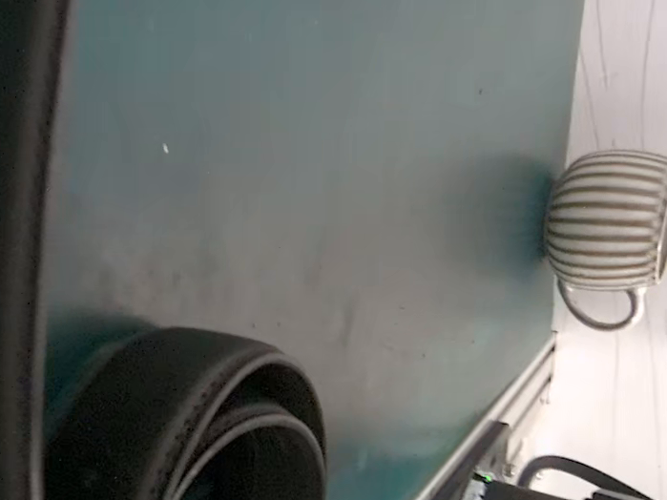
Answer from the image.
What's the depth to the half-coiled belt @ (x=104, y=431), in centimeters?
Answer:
12.0 centimetres
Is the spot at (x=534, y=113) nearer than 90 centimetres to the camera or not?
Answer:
yep
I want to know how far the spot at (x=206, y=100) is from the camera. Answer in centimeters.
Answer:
16.9 centimetres
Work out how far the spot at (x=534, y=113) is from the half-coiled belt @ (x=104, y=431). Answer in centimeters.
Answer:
43.6 centimetres
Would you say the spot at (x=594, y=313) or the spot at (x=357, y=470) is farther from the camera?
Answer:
the spot at (x=594, y=313)
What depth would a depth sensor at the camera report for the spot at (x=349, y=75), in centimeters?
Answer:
24.2 centimetres
